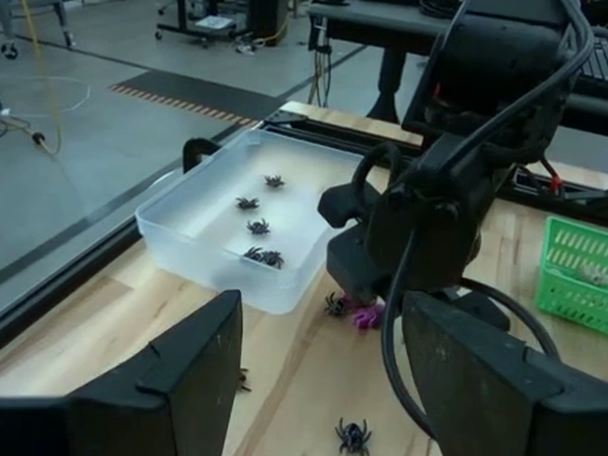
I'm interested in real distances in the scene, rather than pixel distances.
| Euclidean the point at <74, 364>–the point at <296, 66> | 375 centimetres |
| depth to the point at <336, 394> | 36 centimetres |
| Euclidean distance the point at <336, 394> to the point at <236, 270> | 14 centimetres |
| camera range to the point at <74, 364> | 36 centimetres |
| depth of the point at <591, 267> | 50 centimetres |
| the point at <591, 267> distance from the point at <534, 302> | 9 centimetres |
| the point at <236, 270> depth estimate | 40 centimetres |
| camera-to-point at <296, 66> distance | 378 centimetres |
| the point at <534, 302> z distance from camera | 47 centimetres |
